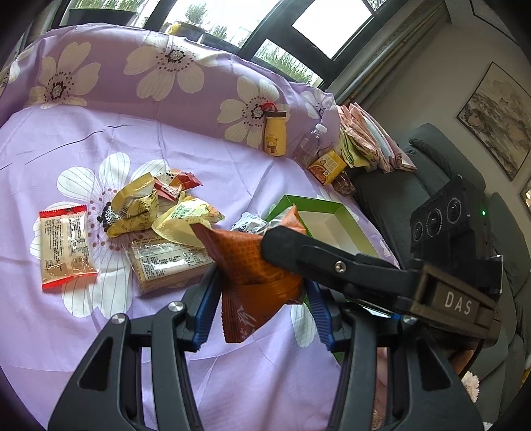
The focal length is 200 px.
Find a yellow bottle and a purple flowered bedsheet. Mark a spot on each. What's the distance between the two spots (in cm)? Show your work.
Yellow bottle: pixel (275, 118), depth ≈ 54.6 cm
Purple flowered bedsheet: pixel (165, 102), depth ≈ 40.2 cm
Difference in the image plane ≈ 27.8 cm
Depth difference = 54.6 - 40.2 = 14.4 cm
Total distance = √(difference in the image plane² + depth difference²) = √(27.8² + 14.4²) = 31.3 cm
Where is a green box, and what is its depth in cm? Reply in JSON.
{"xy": [327, 220], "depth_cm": 48.2}
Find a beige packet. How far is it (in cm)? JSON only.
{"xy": [172, 225], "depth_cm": 22.1}
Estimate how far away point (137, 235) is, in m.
0.200
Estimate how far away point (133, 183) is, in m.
0.193
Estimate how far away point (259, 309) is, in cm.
10.3
